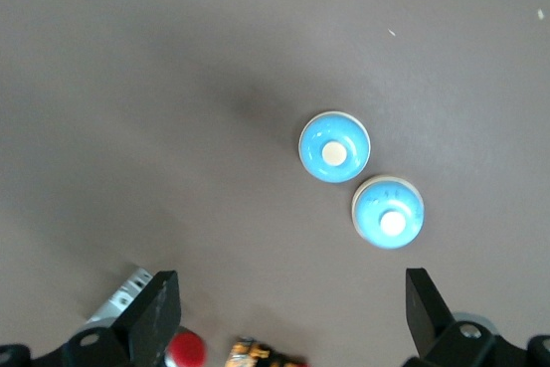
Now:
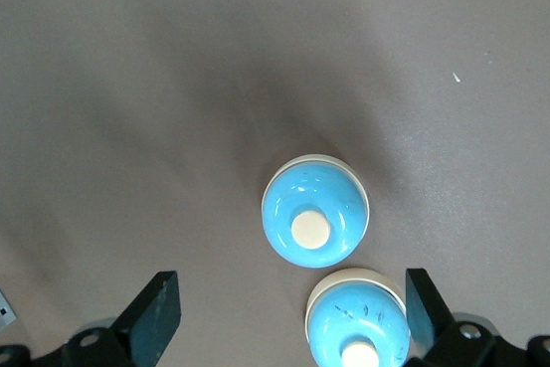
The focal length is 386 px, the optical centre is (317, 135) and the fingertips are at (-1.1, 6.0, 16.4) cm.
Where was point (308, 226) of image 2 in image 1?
[332, 152]
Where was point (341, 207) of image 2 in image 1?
[347, 134]
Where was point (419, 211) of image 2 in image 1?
[400, 125]
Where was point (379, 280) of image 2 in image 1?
[390, 176]
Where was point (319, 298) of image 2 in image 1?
[357, 200]
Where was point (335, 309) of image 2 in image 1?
[369, 200]
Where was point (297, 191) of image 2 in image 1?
[318, 136]
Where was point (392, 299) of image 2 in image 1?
[400, 184]
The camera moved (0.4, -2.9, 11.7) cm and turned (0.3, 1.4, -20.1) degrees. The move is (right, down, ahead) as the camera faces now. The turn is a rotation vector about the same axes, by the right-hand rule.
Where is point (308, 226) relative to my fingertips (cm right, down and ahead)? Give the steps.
Match in image 1: (332, 152)
Lens distortion: small
With the camera's turn undone = (332, 152) rotated by (-0.3, -1.4, 20.1) degrees = (316, 156)
Parallax in y = 156 − 226 = -70 px
Pixels from centre = 156 − 135 = 21 px
Depth = (focal length × move down − pixels from centre × move ahead) ÷ parallax = (386 × (-2.9) − 21 × 11.7) ÷ (-70) = (-1119.4 − 245.7) ÷ (-70) = -1365.1 ÷ (-70) = 19.5 cm
Right of the camera = (x − centre x) × depth ÷ focal length = (308 − 317) × 19.5 ÷ 386 = -0.5 cm
Down from the camera = (y − centre y) × depth ÷ focal length = (226 − 135) × 19.5 ÷ 386 = 4.6 cm
From the fingertips = (right, down, depth) − fingertips = (-0.5, 4.6, 19.5) − (-1.1, 6.0, 16.4) = (0.6, -1.4, 3.1) cm
Between the fingers? no
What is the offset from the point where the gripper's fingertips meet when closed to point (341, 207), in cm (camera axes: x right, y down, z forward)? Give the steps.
Match in image 1: (347, 134)
Lens distortion: small
With the camera's turn undone = (347, 134) rotated by (-0.3, -1.4, 20.1) degrees = (336, 145)
Parallax in y = 145 − 207 = -62 px
Pixels from centre = 145 − 135 = 10 px
Depth = (focal length × move down − pixels from centre × move ahead) ÷ parallax = (386 × (-2.9) − 10 × 11.7) ÷ (-62) = (-1119.4 − 117) ÷ (-62) = -1236.4 ÷ (-62) = 19.9 cm
Right of the camera = (x − centre x) × depth ÷ focal length = (341 − 317) × 19.9 ÷ 386 = 1.2 cm
Down from the camera = (y − centre y) × depth ÷ focal length = (207 − 135) × 19.9 ÷ 386 = 3.7 cm
From the fingertips = (right, down, depth) − fingertips = (1.2, 3.7, 19.9) − (-1.1, 6.0, 16.4) = (2.3, -2.3, 3.5) cm
Between the fingers? no
